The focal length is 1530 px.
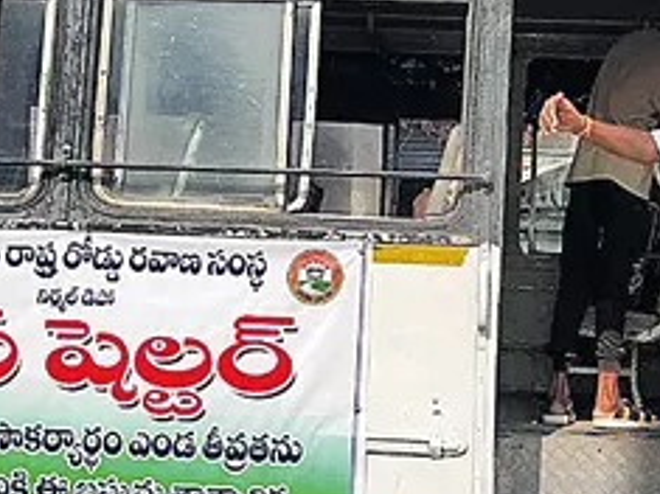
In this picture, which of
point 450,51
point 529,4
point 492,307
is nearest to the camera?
point 492,307

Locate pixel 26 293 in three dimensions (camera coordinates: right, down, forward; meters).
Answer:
(-0.88, 0.14, 4.54)

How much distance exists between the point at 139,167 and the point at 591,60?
301 centimetres

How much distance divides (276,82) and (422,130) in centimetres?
156

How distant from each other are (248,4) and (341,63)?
50cm

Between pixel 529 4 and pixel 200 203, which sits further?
pixel 529 4

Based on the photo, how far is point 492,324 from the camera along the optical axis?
436 cm

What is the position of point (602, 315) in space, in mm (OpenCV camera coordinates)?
(1085, 274, 6014)

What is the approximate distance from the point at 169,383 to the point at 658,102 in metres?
2.38

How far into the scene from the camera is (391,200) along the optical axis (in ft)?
14.7

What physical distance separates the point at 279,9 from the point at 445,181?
70 centimetres

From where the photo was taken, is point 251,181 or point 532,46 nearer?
point 251,181

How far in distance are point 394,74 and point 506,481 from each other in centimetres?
177

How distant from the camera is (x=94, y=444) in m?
4.49

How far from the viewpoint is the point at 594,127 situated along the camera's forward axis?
445cm

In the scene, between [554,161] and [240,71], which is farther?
[554,161]

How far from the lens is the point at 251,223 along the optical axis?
176 inches

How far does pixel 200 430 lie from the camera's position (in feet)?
14.6

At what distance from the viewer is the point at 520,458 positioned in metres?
5.12

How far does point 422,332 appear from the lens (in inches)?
173

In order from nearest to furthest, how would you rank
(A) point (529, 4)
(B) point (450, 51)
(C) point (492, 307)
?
(C) point (492, 307), (B) point (450, 51), (A) point (529, 4)

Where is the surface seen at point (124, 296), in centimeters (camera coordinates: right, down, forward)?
(-59, 14, 450)

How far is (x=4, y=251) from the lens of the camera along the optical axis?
14.9ft
